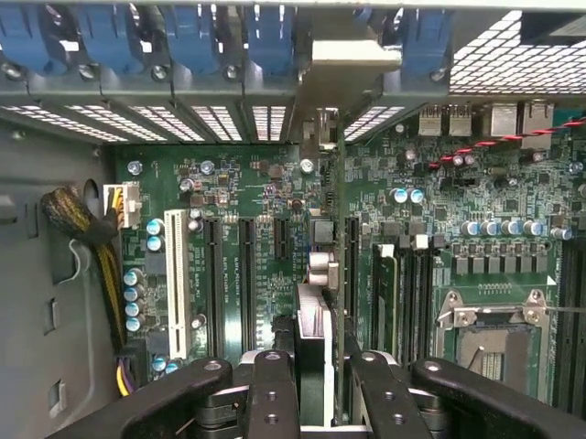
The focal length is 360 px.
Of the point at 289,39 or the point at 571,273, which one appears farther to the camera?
the point at 571,273

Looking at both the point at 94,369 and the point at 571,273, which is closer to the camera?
the point at 94,369

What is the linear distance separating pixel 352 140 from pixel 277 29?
0.121 m

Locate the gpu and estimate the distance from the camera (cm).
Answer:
(317, 330), 12.0 cm

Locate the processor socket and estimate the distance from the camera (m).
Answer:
[484,337], 0.229 m

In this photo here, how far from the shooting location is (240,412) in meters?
0.098

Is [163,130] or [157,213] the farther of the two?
[157,213]

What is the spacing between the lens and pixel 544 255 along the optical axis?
0.751ft

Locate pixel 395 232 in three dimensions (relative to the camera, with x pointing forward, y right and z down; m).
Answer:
(0.216, 0.062, 0.005)

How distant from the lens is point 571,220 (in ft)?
0.750

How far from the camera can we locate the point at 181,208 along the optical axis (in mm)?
213

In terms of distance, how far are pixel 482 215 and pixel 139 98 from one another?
205 millimetres

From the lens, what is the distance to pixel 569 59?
132mm

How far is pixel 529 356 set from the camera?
0.233m

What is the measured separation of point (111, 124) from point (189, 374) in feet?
0.355

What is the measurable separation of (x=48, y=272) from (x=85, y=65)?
0.099 m

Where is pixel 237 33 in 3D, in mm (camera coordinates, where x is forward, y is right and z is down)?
(93, -14, -50)

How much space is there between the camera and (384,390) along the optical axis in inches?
3.45

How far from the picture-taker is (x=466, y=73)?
0.149 m
